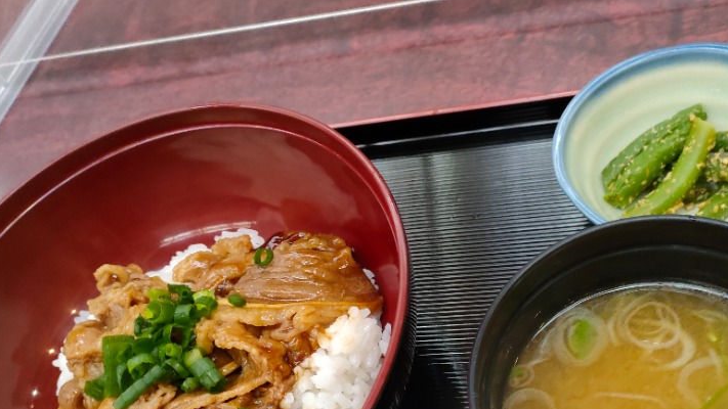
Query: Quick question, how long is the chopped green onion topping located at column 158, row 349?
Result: It comes to about 5.1 centimeters.
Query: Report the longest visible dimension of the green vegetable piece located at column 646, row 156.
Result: Approximately 4.3 centimeters.
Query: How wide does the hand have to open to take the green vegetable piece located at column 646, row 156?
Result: Something like 1.4 centimeters.
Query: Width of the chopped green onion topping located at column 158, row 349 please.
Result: Roughly 3.4 centimeters.
